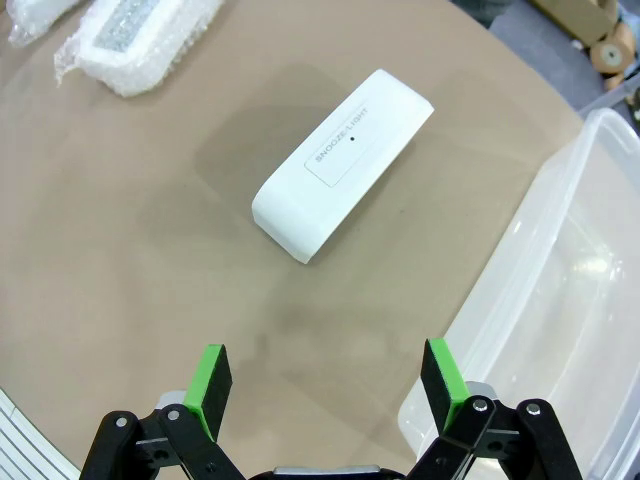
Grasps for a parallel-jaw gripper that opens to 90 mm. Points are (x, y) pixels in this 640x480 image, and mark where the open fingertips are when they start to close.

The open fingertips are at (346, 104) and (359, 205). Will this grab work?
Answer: No

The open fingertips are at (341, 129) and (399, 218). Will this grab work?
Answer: No

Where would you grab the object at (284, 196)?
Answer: [[303, 131], [382, 196]]

